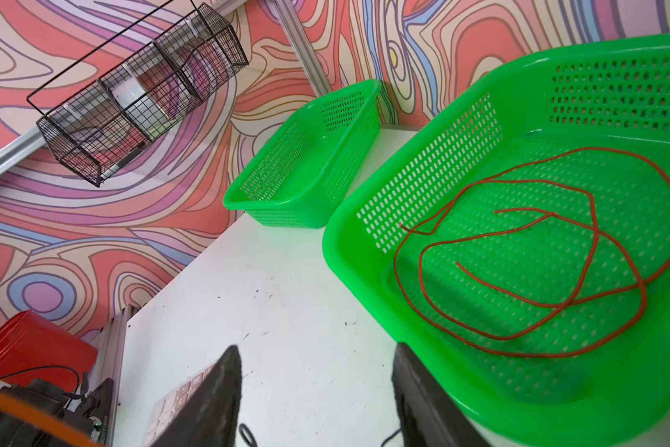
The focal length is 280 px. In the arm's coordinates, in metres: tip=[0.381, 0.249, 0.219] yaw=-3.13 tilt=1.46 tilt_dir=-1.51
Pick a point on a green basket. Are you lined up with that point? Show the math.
Green basket: pixel (630, 94)
Where the gripper would land if it went straight down: below the picture
Offset right in the picture ≈ 0.313 m
Offset up in the picture ≈ 0.259 m
Picture right, in the arm's axes = (cos(yaw), sin(yaw)) = (cos(-3.13), sin(-3.13)) = (-1.000, -0.012)
Picture up, in the arm's axes = (-sin(yaw), cos(yaw)) = (0.012, -1.000)
Move = offset right · picture right + offset up · picture up = 0.313 · (-1.000, -0.012) + 0.259 · (0.012, -1.000) = (-0.310, -0.263) m
Goal = tip + move = (0.381, 0.249) + (-0.310, -0.263) = (0.071, -0.014) m
Distance to move = √((-0.310)² + (-0.263)²) = 0.407 m
Lined up (within 0.02 m)? 0.407 ≥ 0.02, so no
